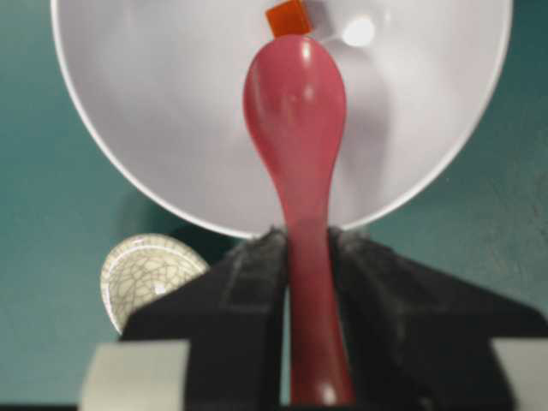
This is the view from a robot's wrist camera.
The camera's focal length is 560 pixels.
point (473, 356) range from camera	7.4 cm
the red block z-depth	21.1 cm
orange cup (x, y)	no orange cup in view
